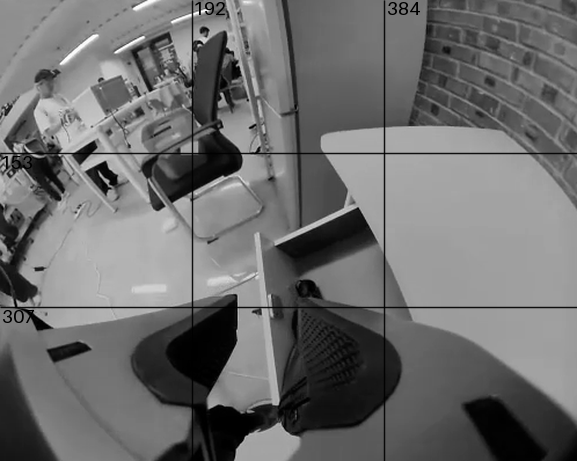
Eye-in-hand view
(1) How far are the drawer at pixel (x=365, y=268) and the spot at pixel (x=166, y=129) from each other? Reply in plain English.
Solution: approx 113.6 centimetres
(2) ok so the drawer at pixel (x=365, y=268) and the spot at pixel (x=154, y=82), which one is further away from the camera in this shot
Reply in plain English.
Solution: The spot at pixel (x=154, y=82) lies farther out.
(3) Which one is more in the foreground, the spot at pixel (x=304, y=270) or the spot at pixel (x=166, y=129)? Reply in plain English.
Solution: Closer: the spot at pixel (x=304, y=270)
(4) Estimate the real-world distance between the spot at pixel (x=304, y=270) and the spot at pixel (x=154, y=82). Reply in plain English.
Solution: roughly 635.2 centimetres
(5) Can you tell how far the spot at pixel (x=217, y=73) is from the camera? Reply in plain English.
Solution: 45.3 centimetres from the camera.
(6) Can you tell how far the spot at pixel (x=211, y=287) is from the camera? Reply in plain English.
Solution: It's roughly 88.9 centimetres from the lens.
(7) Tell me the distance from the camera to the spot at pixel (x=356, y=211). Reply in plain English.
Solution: About 34.6 centimetres.
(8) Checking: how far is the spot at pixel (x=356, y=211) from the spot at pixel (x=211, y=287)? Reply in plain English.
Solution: About 85.4 centimetres apart.
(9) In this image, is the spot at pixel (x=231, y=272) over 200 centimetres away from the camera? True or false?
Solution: false
